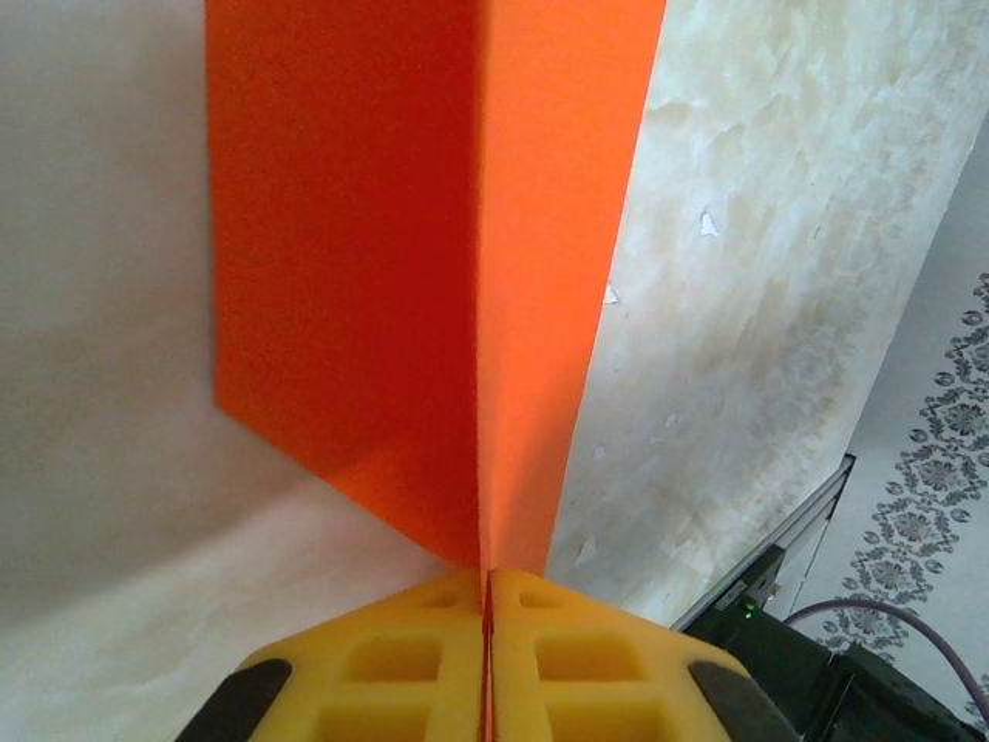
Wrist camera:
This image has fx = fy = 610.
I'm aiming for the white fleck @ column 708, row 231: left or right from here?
Right.
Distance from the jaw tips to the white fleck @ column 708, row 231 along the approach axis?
0.12 m.
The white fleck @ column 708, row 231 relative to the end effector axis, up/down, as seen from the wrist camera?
0.03 m up.
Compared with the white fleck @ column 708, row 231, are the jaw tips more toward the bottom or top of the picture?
Bottom.
